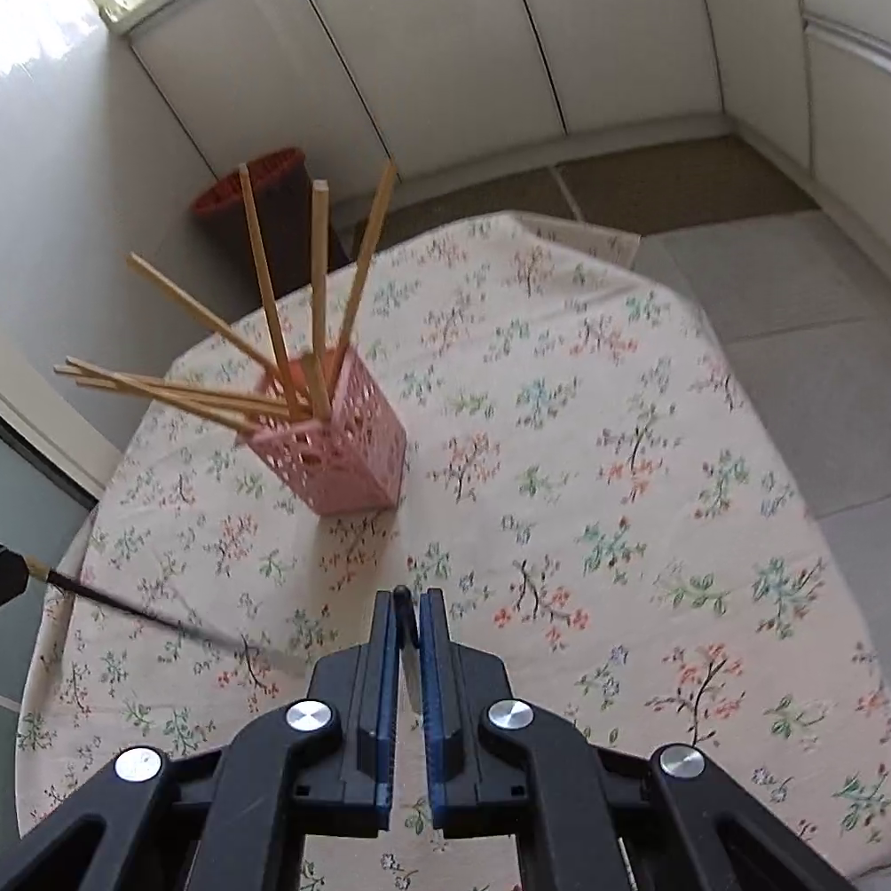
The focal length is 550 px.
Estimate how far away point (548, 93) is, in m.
0.955
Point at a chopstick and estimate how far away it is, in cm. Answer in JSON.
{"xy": [366, 247], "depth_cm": 32.6}
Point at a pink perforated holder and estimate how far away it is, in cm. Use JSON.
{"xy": [342, 463], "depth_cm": 35.6}
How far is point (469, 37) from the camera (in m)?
0.857
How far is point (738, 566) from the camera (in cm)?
27.1
